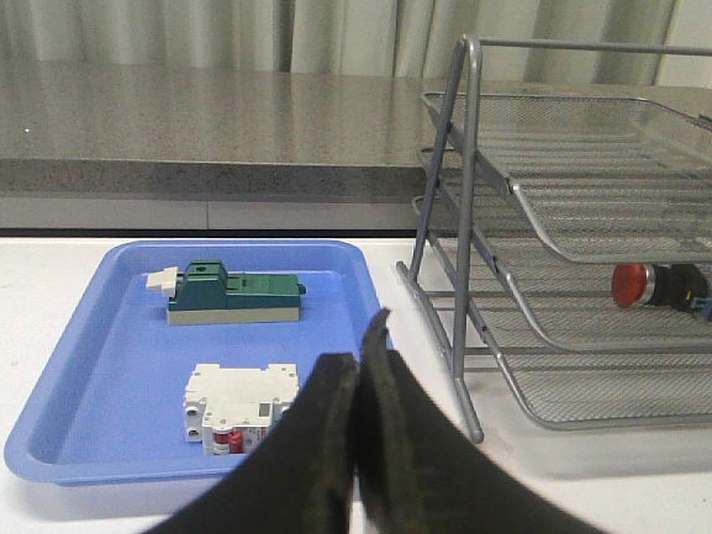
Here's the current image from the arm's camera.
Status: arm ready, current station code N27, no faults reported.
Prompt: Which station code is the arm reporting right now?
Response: N27

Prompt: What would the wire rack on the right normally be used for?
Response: Holding things on shelves

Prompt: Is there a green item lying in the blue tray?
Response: Yes, a green item is lying in the blue tray.

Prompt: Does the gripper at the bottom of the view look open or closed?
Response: It looks closed

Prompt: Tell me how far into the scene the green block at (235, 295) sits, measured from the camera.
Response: About 53.7 centimeters from the camera.

